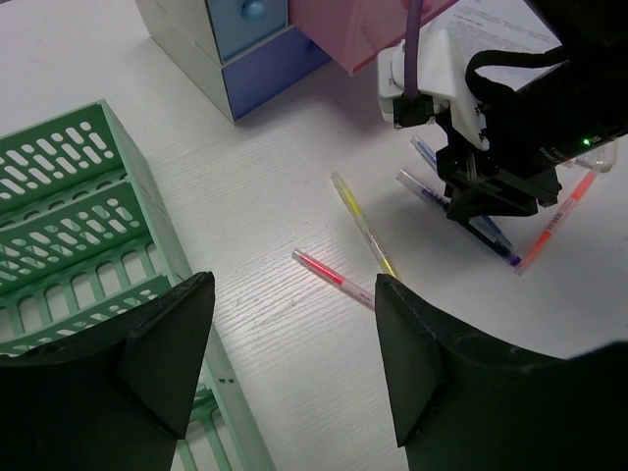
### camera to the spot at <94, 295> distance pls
33.9 cm

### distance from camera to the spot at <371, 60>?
33.7 cm

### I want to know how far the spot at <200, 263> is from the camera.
35.4 cm

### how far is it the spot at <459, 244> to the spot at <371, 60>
18.7 cm

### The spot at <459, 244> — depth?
36.5 cm

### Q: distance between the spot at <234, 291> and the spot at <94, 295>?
12.3 cm

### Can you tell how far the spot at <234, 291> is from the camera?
34.5 cm

